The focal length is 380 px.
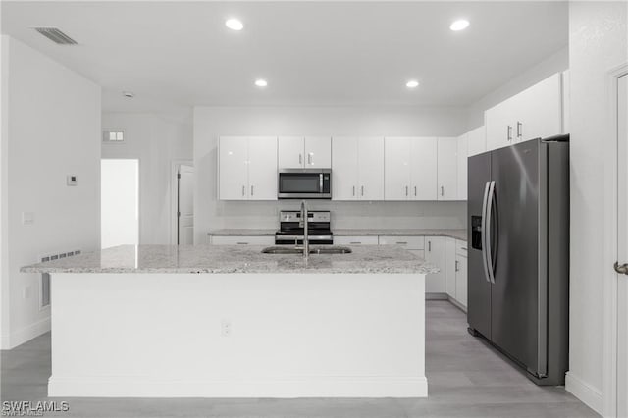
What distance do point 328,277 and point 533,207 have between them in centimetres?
150

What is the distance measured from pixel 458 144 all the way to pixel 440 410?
12.3 feet

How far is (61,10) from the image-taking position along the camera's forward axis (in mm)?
2801

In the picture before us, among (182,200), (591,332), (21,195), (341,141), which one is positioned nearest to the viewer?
(591,332)

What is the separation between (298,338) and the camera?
2.49m

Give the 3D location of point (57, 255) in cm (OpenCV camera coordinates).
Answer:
(-262, 48, 391)

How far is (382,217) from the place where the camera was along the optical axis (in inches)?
224

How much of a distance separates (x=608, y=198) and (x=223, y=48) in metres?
3.15

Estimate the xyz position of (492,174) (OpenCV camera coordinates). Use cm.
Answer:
(149, -29, 320)

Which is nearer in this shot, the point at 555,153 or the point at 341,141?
the point at 555,153

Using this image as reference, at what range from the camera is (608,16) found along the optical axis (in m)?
2.25

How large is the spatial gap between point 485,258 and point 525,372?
0.88 m

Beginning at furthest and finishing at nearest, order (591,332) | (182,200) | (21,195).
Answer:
(182,200)
(21,195)
(591,332)

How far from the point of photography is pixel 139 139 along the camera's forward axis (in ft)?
20.7

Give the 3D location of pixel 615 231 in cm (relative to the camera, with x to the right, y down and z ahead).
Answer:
(173, 13, 219)

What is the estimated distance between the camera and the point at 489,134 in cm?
367

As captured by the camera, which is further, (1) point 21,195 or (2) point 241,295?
(1) point 21,195

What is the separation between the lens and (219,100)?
5211mm

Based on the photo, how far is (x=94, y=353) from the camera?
2496 mm

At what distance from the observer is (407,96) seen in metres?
5.02

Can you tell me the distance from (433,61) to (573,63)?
1.42m

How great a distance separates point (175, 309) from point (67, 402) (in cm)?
86
